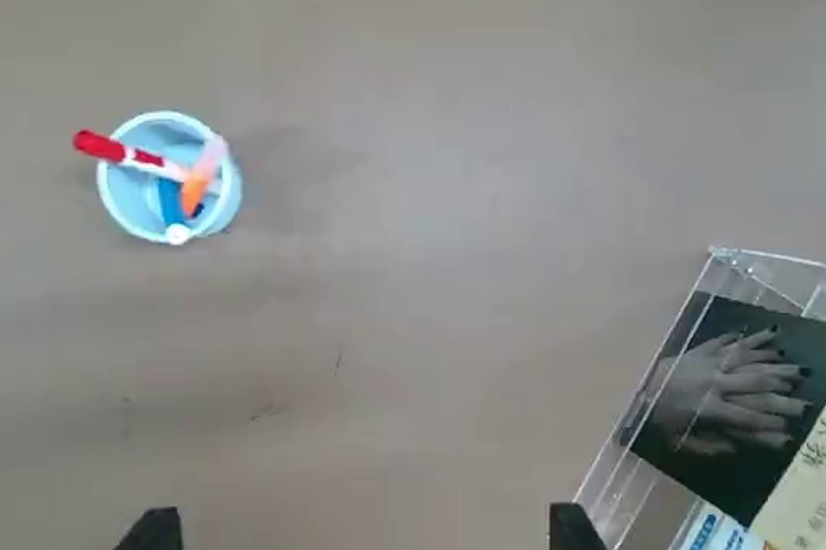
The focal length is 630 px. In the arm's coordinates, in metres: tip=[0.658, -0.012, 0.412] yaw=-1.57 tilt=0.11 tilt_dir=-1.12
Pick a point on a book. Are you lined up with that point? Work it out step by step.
Book: at (752, 413)
Spot straight below the gripper: (350, 321)
Offset right in the image ≈ 0.310 m
Offset up in the image ≈ -0.066 m
Image right, in the arm's axes = (cos(yaw), sin(yaw)) = (cos(-1.57), sin(-1.57)) = (0.001, -1.000)
Image up, in the arm's axes = (-sin(yaw), cos(yaw)) = (1.000, 0.001)
Move = offset right · image right + offset up · image up = 0.310 · (0.001, -1.000) + (-0.066) · (1.000, 0.001) = (-0.066, -0.310) m
New position = tip + move = (0.658, -0.012) + (-0.066, -0.310) = (0.592, -0.322) m
Distance to move = √((-0.066)² + (-0.310)²) = 0.317 m
Lined up (within 0.02 m)? 0.317 ≥ 0.02, so no
